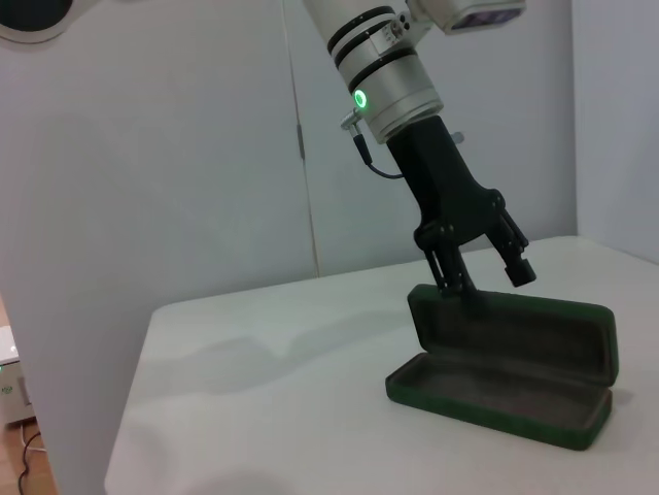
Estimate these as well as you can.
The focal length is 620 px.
How big is the depth gap between the pale wall at <185, 156> and pixel <211, 429>? Answer in cm. Digits only.
=> 26.6
How big is the depth gap between pixel <173, 325> and pixel <158, 469>? Answer in cm. Digits only.
=> 26.9
Does the camera see pixel <205, 348> at a greater distance than pixel <319, 239>?
=> No.
What's the camera's distance to pixel <519, 90>? Answer in cm. Digits only.
=> 84.5
